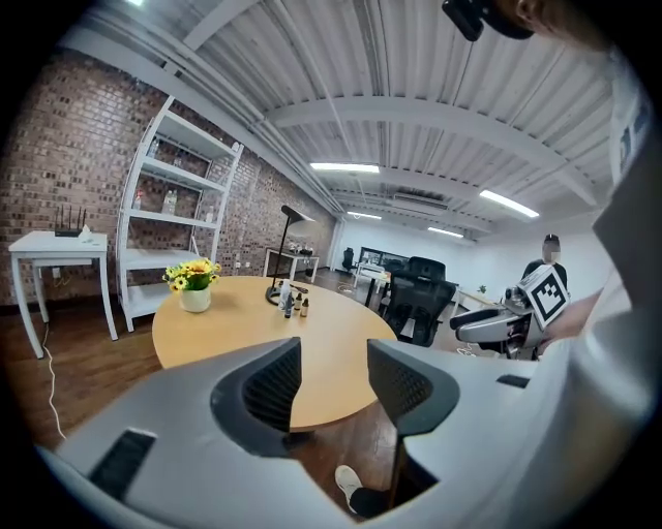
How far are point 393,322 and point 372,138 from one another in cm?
280.8

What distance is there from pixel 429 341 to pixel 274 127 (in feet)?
11.21

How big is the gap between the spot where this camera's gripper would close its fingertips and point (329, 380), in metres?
0.34

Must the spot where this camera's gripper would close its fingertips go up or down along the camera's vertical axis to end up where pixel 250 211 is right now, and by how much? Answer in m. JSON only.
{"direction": "up", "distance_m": 0.950}

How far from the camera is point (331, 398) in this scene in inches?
11.03

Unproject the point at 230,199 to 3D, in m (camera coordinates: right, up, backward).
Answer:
(-1.663, 0.962, -2.133)

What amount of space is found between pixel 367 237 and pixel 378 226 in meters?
0.53

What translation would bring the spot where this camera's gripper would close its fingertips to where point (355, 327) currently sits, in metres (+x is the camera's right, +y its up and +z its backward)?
(0.086, -0.248, -0.554)

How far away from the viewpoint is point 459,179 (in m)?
2.44

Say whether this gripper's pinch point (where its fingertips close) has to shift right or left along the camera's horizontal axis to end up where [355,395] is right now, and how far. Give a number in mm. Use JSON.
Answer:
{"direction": "right", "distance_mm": 42}

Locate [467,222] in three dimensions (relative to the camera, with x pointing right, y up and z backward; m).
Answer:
(4.093, 1.157, -3.900)

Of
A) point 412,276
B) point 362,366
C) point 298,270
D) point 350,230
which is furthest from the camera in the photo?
point 350,230

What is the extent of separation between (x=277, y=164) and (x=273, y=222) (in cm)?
123.5

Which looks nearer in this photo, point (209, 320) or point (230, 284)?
point (209, 320)

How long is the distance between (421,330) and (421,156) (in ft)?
9.29

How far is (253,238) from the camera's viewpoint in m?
2.84

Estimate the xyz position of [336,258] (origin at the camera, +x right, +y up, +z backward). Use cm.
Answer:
(8.7, 4.5, -574.3)

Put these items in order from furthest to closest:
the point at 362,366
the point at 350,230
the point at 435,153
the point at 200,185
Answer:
the point at 350,230 → the point at 435,153 → the point at 200,185 → the point at 362,366

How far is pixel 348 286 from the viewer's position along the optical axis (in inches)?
183.23

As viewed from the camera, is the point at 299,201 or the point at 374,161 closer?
the point at 374,161

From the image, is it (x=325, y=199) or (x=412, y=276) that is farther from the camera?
(x=325, y=199)

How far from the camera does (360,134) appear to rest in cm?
221.3

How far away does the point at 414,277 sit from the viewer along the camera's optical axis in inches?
45.35

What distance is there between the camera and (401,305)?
127.1 cm

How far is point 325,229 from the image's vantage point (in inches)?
216.02

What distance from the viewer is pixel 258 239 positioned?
115.85 inches

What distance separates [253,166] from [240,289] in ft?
8.55
